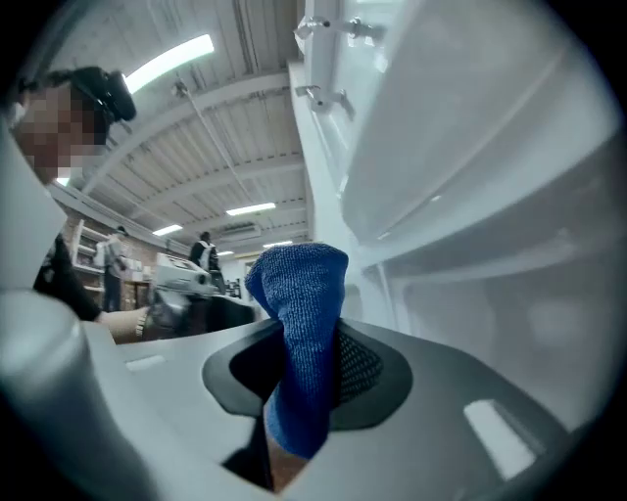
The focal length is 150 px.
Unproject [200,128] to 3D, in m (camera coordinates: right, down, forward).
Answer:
(-1.716, -1.848, 1.605)

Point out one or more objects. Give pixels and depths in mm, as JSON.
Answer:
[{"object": "cloth", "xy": [304, 332], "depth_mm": 75}]

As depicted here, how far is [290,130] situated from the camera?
2119 mm

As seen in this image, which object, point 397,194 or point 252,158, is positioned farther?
point 252,158

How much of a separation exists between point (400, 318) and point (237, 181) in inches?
135.41

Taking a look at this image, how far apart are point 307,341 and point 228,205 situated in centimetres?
427.1

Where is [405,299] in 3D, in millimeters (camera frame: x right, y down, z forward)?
(113, 63, 156)

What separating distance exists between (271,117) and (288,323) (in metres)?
2.768

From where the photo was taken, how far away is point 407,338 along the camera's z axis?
0.059 meters

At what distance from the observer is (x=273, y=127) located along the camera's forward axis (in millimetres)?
2005

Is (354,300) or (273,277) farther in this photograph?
(354,300)

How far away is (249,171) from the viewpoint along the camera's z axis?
2.588 m

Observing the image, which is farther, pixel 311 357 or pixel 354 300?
pixel 354 300

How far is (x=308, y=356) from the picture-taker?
2.80 inches

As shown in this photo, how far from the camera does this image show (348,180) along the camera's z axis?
9.2 centimetres

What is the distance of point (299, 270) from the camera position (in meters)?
0.084

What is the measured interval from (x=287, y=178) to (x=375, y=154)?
3.443m

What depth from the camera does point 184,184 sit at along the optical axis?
8.295ft
